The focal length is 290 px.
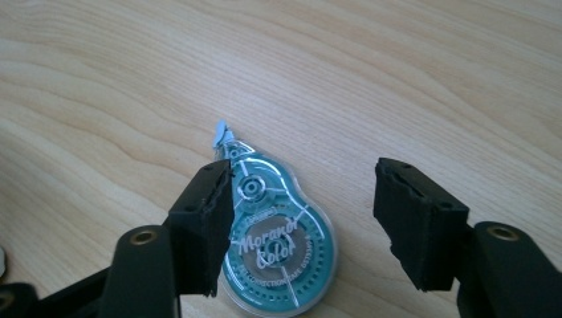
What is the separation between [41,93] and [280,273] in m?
0.179

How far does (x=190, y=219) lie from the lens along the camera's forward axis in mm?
67

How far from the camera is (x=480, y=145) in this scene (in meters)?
0.147

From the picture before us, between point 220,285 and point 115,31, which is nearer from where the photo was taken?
point 220,285

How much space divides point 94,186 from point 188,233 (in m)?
0.111

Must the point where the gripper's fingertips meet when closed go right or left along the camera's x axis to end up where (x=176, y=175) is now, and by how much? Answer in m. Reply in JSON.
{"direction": "left", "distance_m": 0.063}

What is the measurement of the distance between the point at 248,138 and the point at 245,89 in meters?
0.032

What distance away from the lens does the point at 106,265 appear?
0.134m

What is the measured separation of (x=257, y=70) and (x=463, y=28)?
12.9 centimetres

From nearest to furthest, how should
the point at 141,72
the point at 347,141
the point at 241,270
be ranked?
the point at 241,270 < the point at 347,141 < the point at 141,72

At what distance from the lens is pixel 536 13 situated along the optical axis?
6.93 inches

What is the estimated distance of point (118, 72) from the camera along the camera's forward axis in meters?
0.177

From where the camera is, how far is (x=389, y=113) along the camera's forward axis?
0.157 meters

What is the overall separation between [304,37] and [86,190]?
15.1 centimetres

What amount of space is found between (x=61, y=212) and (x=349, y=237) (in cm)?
14.4

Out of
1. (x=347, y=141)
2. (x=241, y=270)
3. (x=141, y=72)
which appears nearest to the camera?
(x=241, y=270)

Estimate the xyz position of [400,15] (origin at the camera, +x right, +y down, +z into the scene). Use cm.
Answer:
(7.7, -9.1, 18.2)

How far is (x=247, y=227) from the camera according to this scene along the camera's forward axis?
4.40 inches

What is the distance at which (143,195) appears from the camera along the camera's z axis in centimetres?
14.6

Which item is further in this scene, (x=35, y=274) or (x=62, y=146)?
(x=62, y=146)

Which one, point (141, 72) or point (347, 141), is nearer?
point (347, 141)

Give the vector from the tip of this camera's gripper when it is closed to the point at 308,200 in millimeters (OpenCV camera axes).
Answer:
(4, 13, 22)

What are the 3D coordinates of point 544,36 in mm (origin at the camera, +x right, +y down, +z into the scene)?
(156, -72, 169)

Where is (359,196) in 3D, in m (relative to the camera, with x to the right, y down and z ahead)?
(0.039, 0.019, 0.141)

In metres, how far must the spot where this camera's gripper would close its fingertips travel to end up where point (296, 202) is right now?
0.021

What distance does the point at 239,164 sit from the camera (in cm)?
12.6

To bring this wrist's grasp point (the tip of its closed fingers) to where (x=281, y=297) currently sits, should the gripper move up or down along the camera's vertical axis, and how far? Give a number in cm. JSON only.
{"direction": "down", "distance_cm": 5.1}
